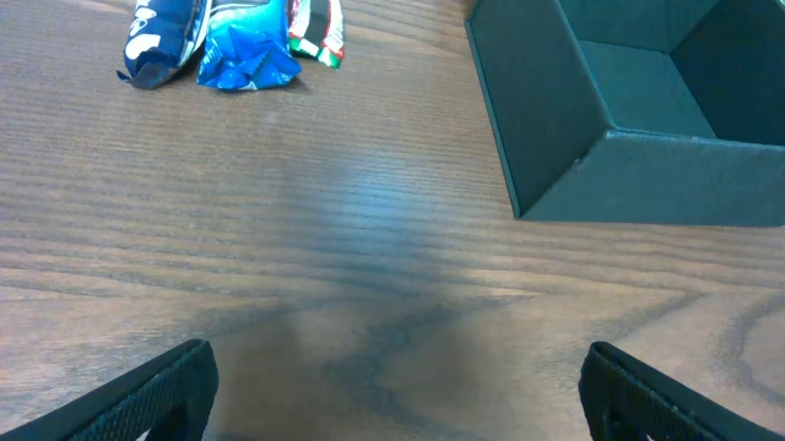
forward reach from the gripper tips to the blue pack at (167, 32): 16 centimetres.
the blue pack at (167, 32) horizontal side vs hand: Left.
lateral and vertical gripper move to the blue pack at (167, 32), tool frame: 12 centimetres to the left / 7 centimetres up.
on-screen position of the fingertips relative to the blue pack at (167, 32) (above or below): Below.
